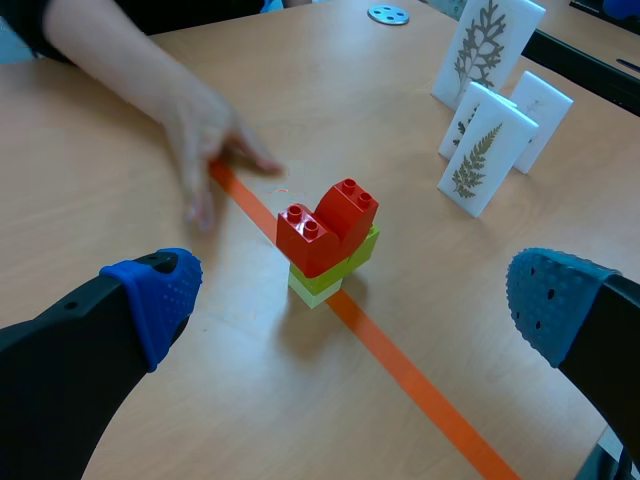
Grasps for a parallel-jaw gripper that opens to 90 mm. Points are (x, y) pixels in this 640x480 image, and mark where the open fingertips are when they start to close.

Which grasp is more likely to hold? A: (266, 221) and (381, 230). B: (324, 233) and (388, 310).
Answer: A

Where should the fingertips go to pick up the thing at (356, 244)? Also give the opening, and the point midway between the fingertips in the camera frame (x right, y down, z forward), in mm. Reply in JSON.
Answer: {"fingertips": [[275, 256], [377, 215]], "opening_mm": 82, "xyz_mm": [4, -9, 266]}

